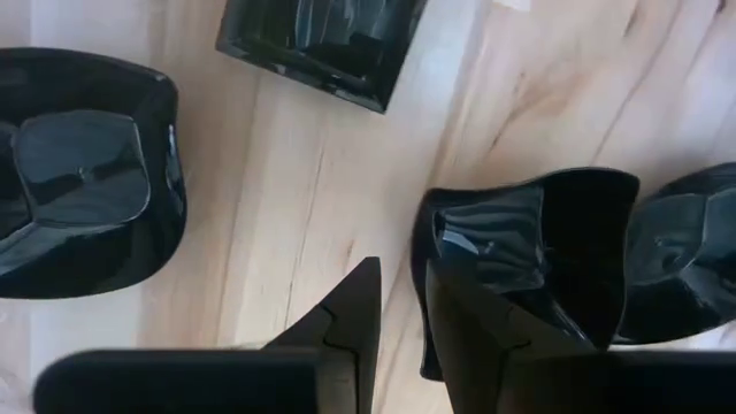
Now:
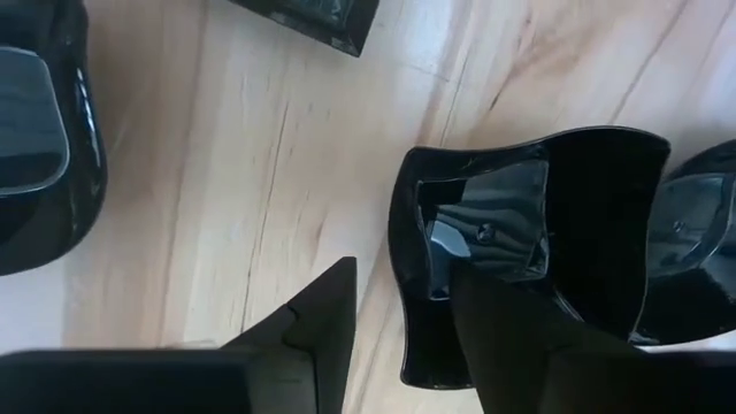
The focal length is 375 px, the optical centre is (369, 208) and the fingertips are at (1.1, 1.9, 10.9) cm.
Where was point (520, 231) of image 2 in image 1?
[519, 248]
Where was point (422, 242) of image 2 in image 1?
[437, 259]
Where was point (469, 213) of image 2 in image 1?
[476, 234]
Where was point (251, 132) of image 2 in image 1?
[294, 173]
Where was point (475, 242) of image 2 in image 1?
[481, 256]
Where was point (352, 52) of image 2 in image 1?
[378, 110]
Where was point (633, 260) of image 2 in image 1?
[614, 274]
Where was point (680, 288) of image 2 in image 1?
[660, 294]
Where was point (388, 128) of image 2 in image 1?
[406, 167]
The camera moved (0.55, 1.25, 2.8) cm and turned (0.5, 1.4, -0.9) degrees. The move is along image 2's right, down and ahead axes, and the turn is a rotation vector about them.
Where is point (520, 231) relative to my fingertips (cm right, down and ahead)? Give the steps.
Same point in image 1: (519, 248)
Lens distortion: small
Corrected for the turn = (519, 248) rotated by (-0.5, -1.4, 0.9) degrees = (508, 253)
Shift in y = 253 − 231 = 22 px
Pixels from centre = 253 − 208 = 45 px
Depth = (focal length × move down − pixels from centre × move ahead) ÷ shift = (375 × 1.25 − 45 × 2.8) ÷ 22 = (468.75 − 126) ÷ 22 = 342.75 ÷ 22 = 15.6 cm
Right of the camera = (x − centre x) × depth ÷ focal length = (520 − 369) × 15.6 ÷ 375 = 6.3 cm
Down from the camera = (y − centre y) × depth ÷ focal length = (231 − 208) × 15.6 ÷ 375 = 1.0 cm
From the fingertips = (right, down, depth) − fingertips = (6.3, 1.0, 15.6) − (1.1, 1.9, 10.9) = (5.2, -0.9, 4.7) cm
Would the fingertips close on that exact spot? no
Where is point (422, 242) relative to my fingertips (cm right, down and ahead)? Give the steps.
Same point in image 1: (437, 259)
Lens distortion: small
Corrected for the turn = (437, 259) rotated by (-0.5, -1.4, 0.9) degrees = (427, 263)
Shift in y = 263 − 242 = 21 px
Pixels from centre = 263 − 208 = 55 px
Depth = (focal length × move down − pixels from centre × move ahead) ÷ shift = (375 × 1.25 − 55 × 2.8) ÷ 21 = (468.75 − 154) ÷ 21 = 314.75 ÷ 21 = 15.0 cm
Right of the camera = (x − centre x) × depth ÷ focal length = (422 − 369) × 15.0 ÷ 375 = 2.1 cm
Down from the camera = (y − centre y) × depth ÷ focal length = (242 − 208) × 15.0 ÷ 375 = 1.4 cm
From the fingertips = (right, down, depth) − fingertips = (2.1, 1.4, 15.0) − (1.1, 1.9, 10.9) = (1.0, -0.5, 4.1) cm
Would the fingertips close on that exact spot? no
